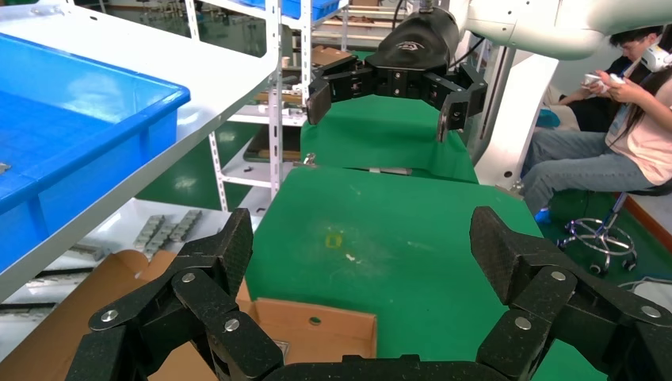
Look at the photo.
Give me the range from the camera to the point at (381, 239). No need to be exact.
approx. 70 cm
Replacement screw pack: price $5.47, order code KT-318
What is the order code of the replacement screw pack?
The order code is KT-318.
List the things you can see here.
There are black robot grippers, a white robot arm, green work surfaces, a blue bin, a cardboard box, white shelves, and seated people.
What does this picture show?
It shows a robot workspace with green work surfaces, a black gripper in the foreground, another robot arm opposite, and shelves to the left.
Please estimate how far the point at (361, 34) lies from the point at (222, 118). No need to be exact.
approx. 243 cm
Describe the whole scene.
Black gripper fingers frame a green work surface, with a cardboard box below and another robot gripper hanging on the far side. White shelving on the left holds a blue plastic bin and small grey items. On the right, people are sitting in the background, near a wheeled stool base.
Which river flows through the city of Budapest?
The Danube flows through Budapest.
